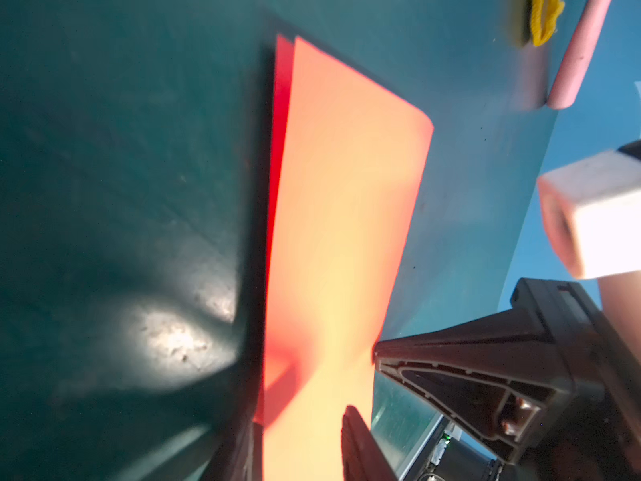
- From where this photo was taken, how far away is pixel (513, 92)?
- 9.6 inches
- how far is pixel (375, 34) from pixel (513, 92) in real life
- 8.3 inches
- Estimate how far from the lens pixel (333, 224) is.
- 3.8 inches
